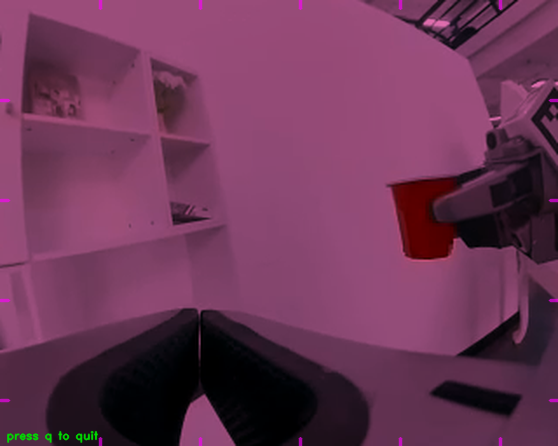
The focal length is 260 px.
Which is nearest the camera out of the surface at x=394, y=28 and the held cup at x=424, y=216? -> The held cup at x=424, y=216.
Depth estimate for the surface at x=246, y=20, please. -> I'd estimate 1.24 meters.
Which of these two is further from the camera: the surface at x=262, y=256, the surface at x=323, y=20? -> The surface at x=323, y=20.
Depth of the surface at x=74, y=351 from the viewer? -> Close to 0.06 meters.
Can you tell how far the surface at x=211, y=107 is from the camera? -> About 1.14 meters from the camera.
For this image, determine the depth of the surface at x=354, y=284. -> Maybe 1.38 meters.
